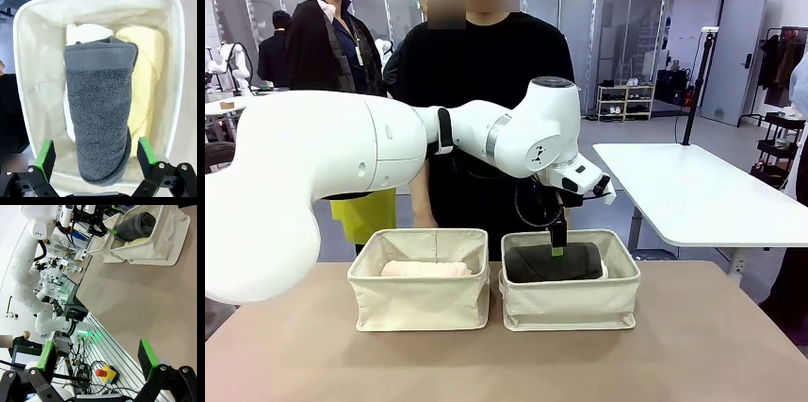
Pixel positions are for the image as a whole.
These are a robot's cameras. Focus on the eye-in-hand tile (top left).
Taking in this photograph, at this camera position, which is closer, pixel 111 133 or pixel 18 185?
pixel 18 185

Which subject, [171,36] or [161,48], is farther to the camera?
[161,48]

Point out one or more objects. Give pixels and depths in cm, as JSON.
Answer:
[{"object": "white towel", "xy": [86, 34], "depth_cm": 21.0}, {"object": "yellow towel", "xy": [145, 73], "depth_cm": 20.4}, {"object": "dark grey towel", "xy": [99, 115], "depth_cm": 15.7}]

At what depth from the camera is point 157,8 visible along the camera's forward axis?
0.507 ft

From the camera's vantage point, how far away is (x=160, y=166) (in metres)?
0.090

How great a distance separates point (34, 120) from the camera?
23.6 centimetres

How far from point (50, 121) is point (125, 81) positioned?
0.191 metres

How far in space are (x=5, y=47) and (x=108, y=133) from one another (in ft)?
5.061

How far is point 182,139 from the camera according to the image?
0.290 meters

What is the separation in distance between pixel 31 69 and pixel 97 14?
13.3 cm

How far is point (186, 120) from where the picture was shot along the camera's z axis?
27.7 cm

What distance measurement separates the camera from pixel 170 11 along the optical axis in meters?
0.144

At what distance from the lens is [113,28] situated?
9.33 inches

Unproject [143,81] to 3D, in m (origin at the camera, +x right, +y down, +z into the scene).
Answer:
(0.064, -0.024, 0.207)

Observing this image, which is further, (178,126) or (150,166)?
(178,126)

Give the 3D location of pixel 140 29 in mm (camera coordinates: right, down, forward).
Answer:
(59, -97, 189)

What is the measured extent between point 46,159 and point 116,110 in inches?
3.43

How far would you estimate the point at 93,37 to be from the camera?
0.209 metres
